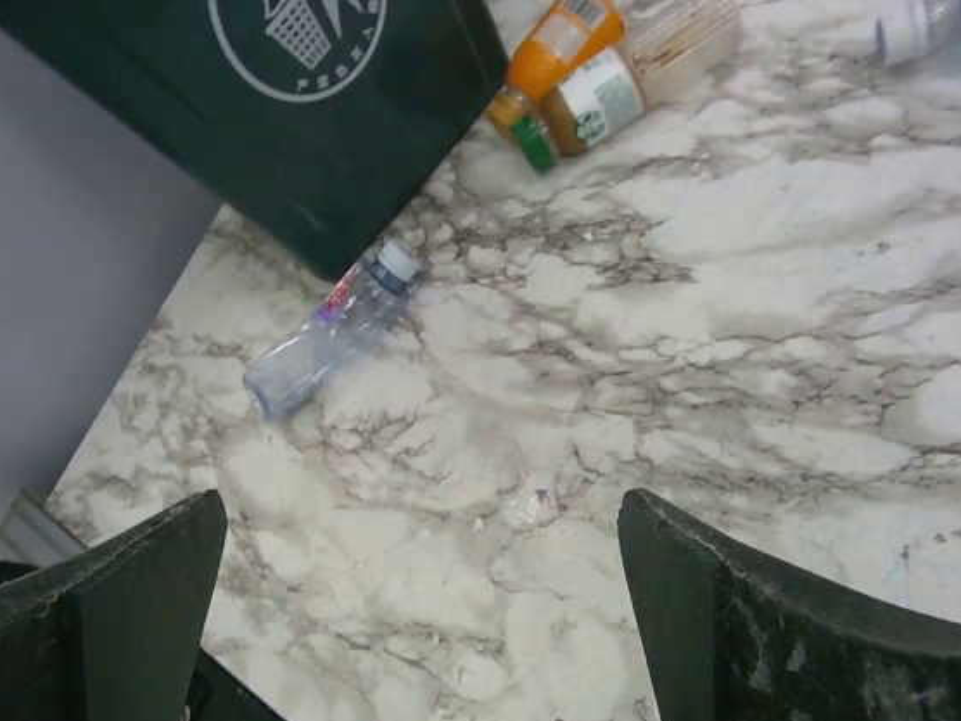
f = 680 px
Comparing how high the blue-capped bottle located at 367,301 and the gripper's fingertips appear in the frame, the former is higher.
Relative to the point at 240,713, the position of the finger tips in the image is higher.
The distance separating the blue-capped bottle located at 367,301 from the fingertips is 41.3 cm.
